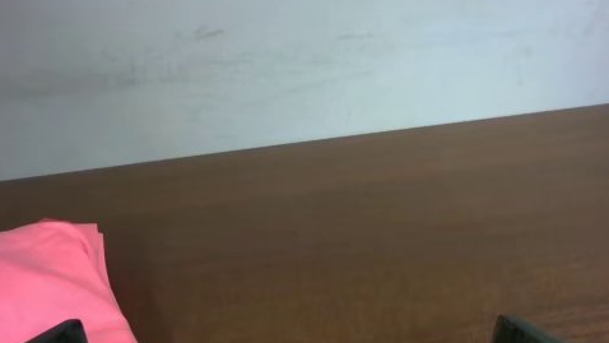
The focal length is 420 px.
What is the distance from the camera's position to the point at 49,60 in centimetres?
53.4

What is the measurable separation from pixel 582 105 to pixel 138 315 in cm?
70.7

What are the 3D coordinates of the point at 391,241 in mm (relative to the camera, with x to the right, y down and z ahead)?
(84, 68, 402)

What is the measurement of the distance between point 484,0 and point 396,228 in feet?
1.195

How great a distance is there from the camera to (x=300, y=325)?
1.030ft

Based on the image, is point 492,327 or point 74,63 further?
point 74,63

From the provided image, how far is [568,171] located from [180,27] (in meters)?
0.512

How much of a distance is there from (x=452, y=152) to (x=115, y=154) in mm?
478

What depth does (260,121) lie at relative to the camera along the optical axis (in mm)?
609

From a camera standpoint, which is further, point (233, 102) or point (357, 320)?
point (233, 102)

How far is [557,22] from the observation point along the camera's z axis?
0.606m

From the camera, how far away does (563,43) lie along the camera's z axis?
2.039 ft

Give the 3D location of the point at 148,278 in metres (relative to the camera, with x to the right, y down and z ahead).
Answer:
(-0.146, 0.100, 0.376)

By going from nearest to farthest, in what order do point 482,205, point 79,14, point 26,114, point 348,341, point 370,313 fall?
point 348,341 → point 370,313 → point 482,205 → point 79,14 → point 26,114

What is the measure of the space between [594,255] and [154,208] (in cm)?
45.2

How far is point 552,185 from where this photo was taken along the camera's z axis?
47.1cm

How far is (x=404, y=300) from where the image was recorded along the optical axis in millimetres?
331

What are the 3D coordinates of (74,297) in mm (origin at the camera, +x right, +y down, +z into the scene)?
(-167, 91, 289)

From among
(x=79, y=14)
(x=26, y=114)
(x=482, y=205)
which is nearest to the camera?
(x=482, y=205)

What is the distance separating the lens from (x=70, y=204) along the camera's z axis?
51.4cm

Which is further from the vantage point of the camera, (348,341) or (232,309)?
(232,309)

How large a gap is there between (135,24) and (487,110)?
521mm

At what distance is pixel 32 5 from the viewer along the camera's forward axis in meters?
0.507
